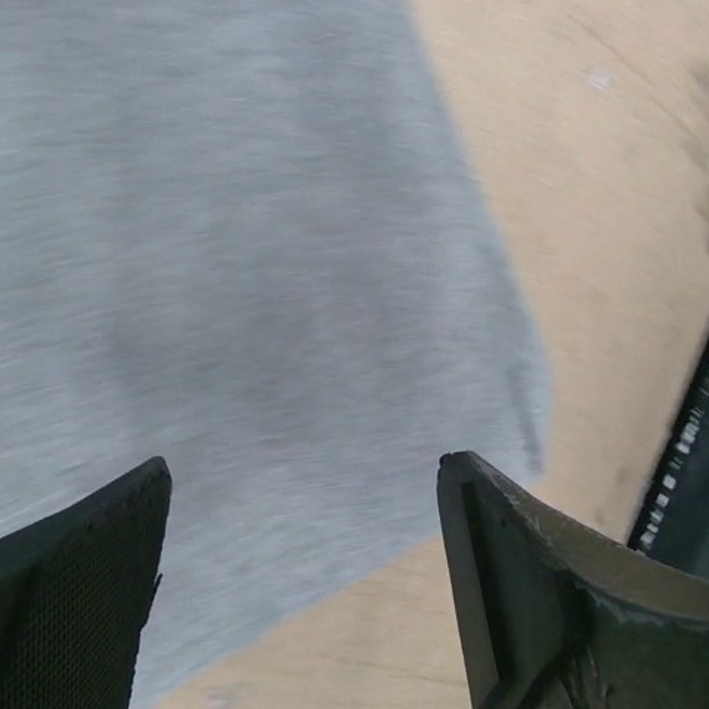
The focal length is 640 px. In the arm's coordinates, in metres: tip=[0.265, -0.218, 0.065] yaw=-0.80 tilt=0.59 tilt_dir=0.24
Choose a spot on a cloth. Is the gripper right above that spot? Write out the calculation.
Cloth: pixel (105, 240)
Where the gripper would land: (265, 388)
Gap right in the picture: about -0.042 m
Gap up in the picture: about 0.047 m
Picture right, in the arm's axes = (cos(yaw), sin(yaw)) = (cos(-0.80), sin(-0.80)) = (0.697, -0.717)
Picture up, in the arm's axes = (-sin(yaw), cos(yaw)) = (0.717, 0.697)
Move = gap right * picture right + gap up * picture up = -0.042 * (0.697, -0.717) + 0.047 * (0.717, 0.697) = (0.004, 0.063) m
New position = tip + move = (0.265, -0.218) + (0.004, 0.063) = (0.269, -0.155) m
Length of the move = sqrt(0.004^2 + 0.063^2) = 0.063 m
Lined up (within 0.02 m)? 0.063 >= 0.02, so no
